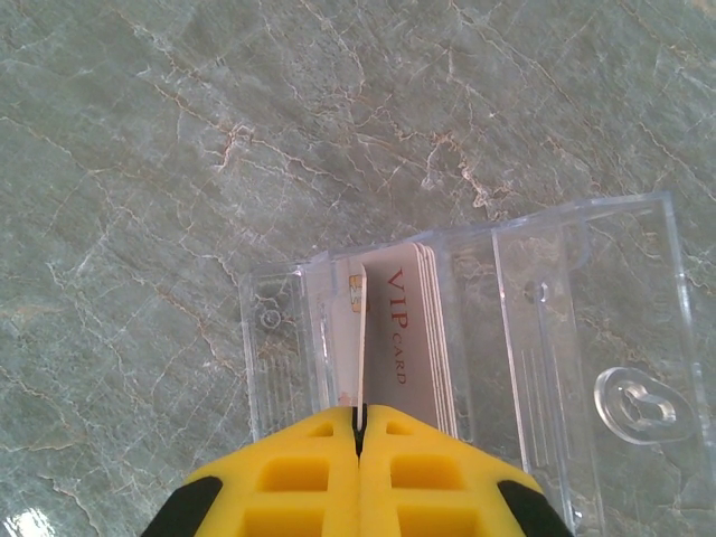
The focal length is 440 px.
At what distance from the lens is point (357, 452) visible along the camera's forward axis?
72 millimetres

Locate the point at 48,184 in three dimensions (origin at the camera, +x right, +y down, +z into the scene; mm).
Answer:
(-116, -33, 166)

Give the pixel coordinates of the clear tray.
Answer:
[582, 291]

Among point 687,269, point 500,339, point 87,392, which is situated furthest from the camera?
point 687,269

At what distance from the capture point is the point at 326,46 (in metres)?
0.19

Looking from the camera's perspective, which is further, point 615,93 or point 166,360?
point 615,93

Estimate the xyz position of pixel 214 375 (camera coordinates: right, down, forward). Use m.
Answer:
(-0.054, 0.041, 0.170)

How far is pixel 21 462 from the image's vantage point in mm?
156

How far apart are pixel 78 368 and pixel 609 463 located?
0.23 m

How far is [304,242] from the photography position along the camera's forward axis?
181 millimetres

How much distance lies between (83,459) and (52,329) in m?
0.05

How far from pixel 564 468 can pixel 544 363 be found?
0.05 metres

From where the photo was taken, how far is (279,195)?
0.18 m

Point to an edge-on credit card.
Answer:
(361,336)

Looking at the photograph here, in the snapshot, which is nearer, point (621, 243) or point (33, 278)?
point (33, 278)

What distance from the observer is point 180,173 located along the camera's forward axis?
17.5cm

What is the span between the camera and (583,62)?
0.21 meters

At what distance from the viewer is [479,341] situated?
0.624 ft

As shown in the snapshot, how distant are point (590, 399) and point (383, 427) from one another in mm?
157
